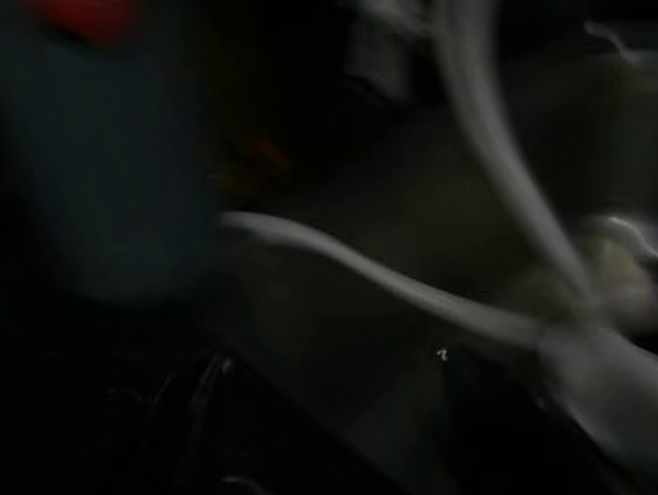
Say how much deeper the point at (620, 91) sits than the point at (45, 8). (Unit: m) 0.338 m.
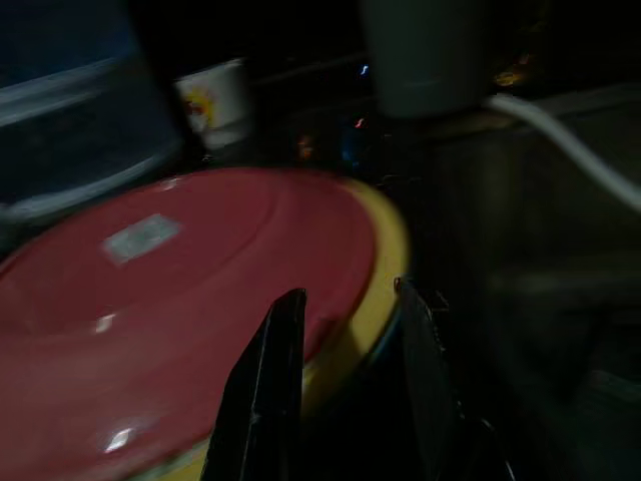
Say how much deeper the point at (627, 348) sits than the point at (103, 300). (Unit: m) 0.201 m.
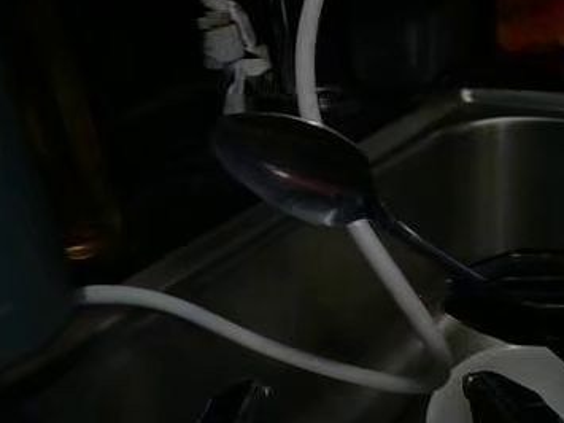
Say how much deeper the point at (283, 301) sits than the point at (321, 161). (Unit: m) 0.246 m.
